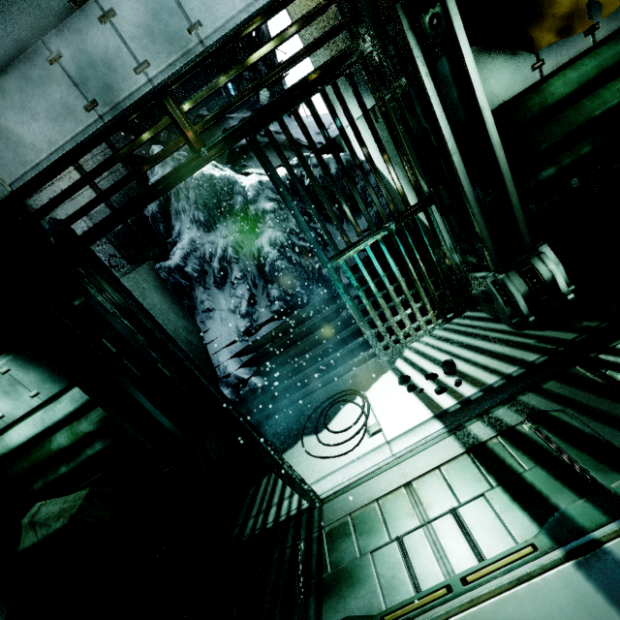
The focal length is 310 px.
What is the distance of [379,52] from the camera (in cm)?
271

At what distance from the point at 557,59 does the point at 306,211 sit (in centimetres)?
305

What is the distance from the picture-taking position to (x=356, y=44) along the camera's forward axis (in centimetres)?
272

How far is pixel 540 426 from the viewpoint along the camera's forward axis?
238 cm

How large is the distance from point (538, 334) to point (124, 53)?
4.44 m

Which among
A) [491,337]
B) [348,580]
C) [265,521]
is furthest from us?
[491,337]

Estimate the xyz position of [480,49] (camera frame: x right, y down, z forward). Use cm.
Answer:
(152, -233, 277)

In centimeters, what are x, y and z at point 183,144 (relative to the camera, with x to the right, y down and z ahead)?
(-116, -151, 284)

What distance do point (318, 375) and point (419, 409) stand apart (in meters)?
1.59

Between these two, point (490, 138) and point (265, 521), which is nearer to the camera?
point (490, 138)

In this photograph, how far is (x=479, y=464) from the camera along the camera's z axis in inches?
94.5

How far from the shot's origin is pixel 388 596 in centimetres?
205

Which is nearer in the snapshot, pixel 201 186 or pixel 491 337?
pixel 491 337

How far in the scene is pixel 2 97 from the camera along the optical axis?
98.7 inches

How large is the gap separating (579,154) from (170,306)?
5364mm

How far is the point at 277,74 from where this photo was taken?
2.73 metres

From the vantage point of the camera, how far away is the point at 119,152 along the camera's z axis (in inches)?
110

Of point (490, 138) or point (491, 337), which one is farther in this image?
point (491, 337)

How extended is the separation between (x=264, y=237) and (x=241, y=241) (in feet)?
1.90

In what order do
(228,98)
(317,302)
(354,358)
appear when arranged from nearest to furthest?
1. (354,358)
2. (317,302)
3. (228,98)

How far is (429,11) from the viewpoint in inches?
94.3

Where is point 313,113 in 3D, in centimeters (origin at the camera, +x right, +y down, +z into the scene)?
(3, -183, 288)

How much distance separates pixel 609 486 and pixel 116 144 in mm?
8472
